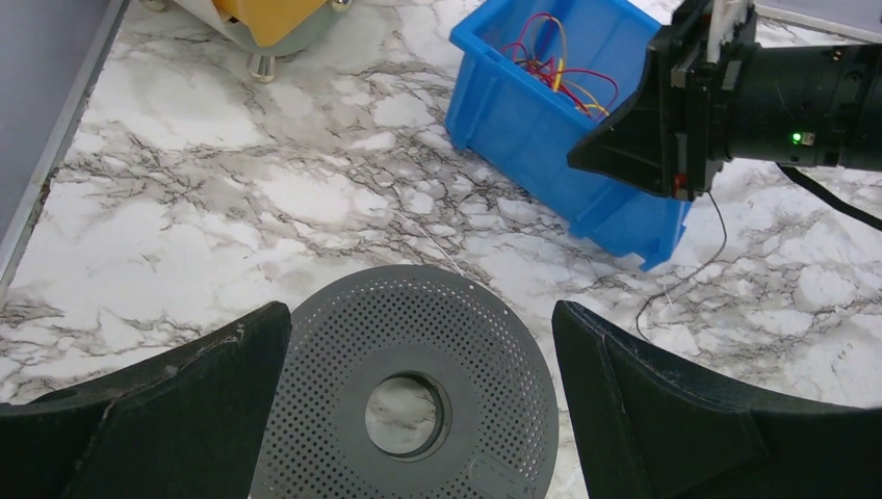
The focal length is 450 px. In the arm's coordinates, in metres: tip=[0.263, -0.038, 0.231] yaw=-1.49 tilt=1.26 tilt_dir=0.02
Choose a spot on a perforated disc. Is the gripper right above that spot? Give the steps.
Perforated disc: at (403, 319)
Spot straight below the gripper: (387, 371)
Offset right in the picture ≈ 0.010 m
Offset up in the picture ≈ 0.033 m
Picture right, in the arm's axes = (cos(yaw), sin(yaw)) = (cos(-1.49), sin(-1.49)) = (0.081, -0.997)
Picture up, in the arm's axes = (-sin(yaw), cos(yaw)) = (0.997, 0.081)
Move = offset right * picture right + offset up * picture up = 0.010 * (0.081, -0.997) + 0.033 * (0.997, 0.081) = (0.034, -0.007) m
Goal = tip + move = (0.263, -0.038) + (0.034, -0.007) = (0.297, -0.045) m
Distance to move = sqrt(0.034^2 + (-0.007)^2) = 0.035 m
Lined up (within 0.02 m)? 0.035 >= 0.02, so no
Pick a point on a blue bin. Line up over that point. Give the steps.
Blue bin: at (516, 122)
Spot straight below the gripper: (387, 371)
Offset right in the picture ≈ 0.093 m
Offset up in the picture ≈ 0.192 m
Picture right, in the arm's axes = (cos(yaw), sin(yaw)) = (cos(-1.49), sin(-1.49)) = (0.081, -0.997)
Picture up, in the arm's axes = (-sin(yaw), cos(yaw)) = (0.997, 0.081)
Move = offset right * picture right + offset up * picture up = 0.093 * (0.081, -0.997) + 0.192 * (0.997, 0.081) = (0.199, -0.077) m
Goal = tip + move = (0.263, -0.038) + (0.199, -0.077) = (0.462, -0.115) m
Distance to move = sqrt(0.199^2 + (-0.077)^2) = 0.213 m
Lined up to begin with (within 0.02 m)? 0.213 >= 0.02, so no
